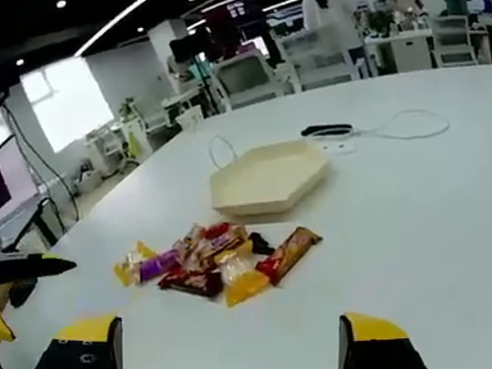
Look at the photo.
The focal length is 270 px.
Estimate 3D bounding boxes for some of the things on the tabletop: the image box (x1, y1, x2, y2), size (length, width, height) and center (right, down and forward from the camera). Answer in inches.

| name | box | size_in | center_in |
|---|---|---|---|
| yellow wrapped candy | [215, 241, 270, 308] | [2.4, 1.9, 0.7] | [-0.2, 3.9, 11.5] |
| candy bar | [256, 227, 322, 286] | [3.1, 1.1, 0.6] | [2.0, 3.1, 11.4] |

